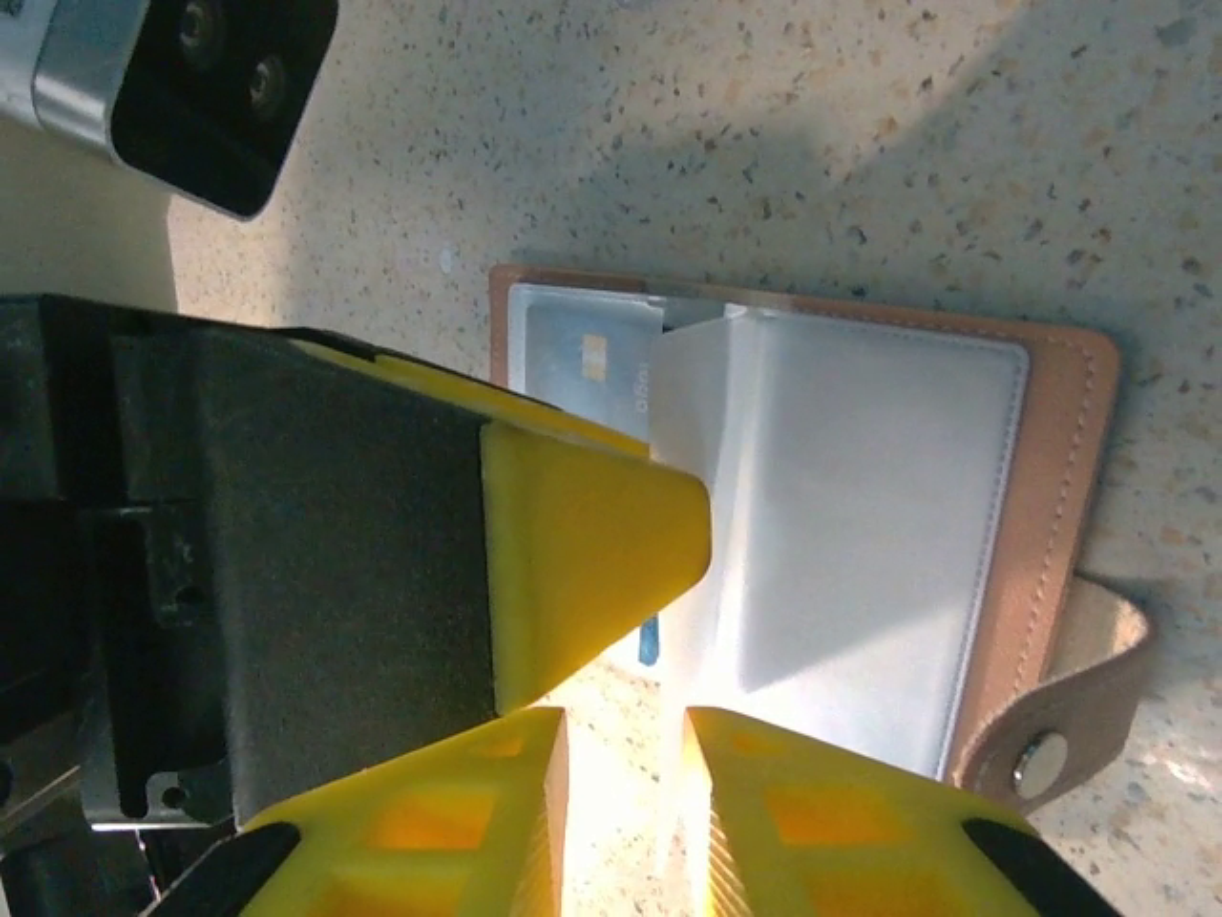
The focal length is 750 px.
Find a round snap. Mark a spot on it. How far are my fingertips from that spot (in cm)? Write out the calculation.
Where the fingertips would meet: at (624, 744), depth: about 9.3 cm
Round snap: at (1041, 768), depth: about 10.6 cm
Ahead = object depth - fingertip depth = 10.6 - 9.3 = 1.3 cm
Right of the fingertips: about 6.0 cm
Down from the fingertips: about 0.9 cm
Total distance = sqrt(ahead^2 + right^2 + down^2) = sqrt(1.3^2 + 6.0^2 + 0.9^2) = 6.2 cm
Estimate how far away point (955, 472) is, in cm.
12.8
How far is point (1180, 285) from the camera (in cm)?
10.9
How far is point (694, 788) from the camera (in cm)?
8.2
